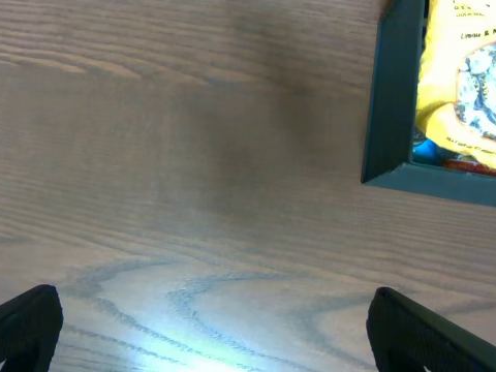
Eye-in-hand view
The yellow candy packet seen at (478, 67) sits 0.298 m from the gripper's fingertips.
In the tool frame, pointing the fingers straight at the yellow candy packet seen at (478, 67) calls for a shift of 0.211 m right and 0.041 m up.
